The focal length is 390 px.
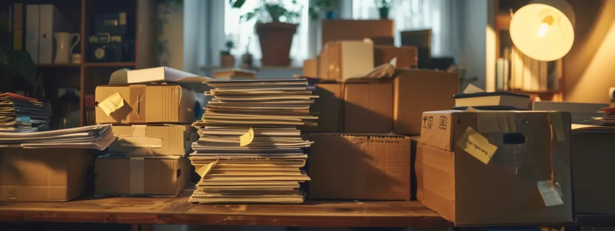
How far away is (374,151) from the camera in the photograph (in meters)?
1.39

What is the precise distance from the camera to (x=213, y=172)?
51.5 inches

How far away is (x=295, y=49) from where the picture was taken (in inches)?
118

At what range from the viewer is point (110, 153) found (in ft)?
4.70

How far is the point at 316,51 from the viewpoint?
9.86 ft

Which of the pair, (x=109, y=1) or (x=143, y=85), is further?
(x=109, y=1)

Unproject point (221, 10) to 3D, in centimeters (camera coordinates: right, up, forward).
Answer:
(-66, 80, 303)

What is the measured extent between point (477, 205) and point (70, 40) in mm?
2377

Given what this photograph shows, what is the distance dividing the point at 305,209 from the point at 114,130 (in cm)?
76

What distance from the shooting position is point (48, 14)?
232cm

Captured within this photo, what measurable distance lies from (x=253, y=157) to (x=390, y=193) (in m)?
0.50

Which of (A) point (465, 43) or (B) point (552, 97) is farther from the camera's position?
(A) point (465, 43)

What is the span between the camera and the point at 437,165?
1.21 m

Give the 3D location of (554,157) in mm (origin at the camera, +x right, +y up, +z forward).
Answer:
(702, -119, 1119)

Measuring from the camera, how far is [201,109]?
1.87 metres

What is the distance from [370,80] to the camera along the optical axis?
157cm

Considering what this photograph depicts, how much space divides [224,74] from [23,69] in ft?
3.30

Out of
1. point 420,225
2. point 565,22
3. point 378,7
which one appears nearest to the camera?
point 420,225

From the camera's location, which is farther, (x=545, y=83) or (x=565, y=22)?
(x=545, y=83)

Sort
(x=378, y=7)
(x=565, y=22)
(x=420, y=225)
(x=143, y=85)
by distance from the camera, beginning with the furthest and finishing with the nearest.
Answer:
(x=378, y=7)
(x=565, y=22)
(x=143, y=85)
(x=420, y=225)

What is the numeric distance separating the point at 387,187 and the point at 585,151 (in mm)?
641

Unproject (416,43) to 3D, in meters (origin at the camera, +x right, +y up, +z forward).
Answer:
(0.68, 0.45, 2.45)

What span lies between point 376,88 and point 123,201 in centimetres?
101
